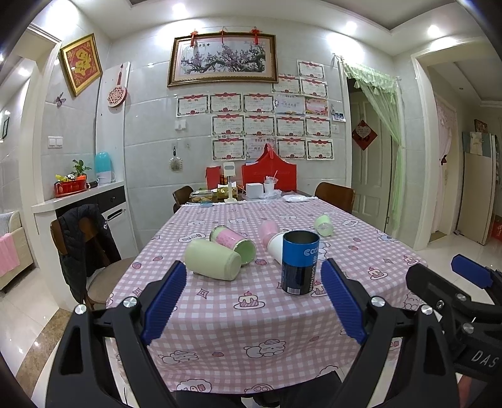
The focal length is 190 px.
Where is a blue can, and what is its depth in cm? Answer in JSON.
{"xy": [298, 262], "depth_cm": 30.8}
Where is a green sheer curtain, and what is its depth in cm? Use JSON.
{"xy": [389, 125], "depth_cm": 164.1}
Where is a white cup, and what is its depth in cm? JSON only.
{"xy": [276, 249], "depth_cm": 42.8}
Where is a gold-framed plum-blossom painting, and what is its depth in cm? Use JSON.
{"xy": [222, 59], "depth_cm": 131.3}
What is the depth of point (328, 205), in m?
0.992
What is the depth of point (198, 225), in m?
0.731
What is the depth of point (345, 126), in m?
1.612
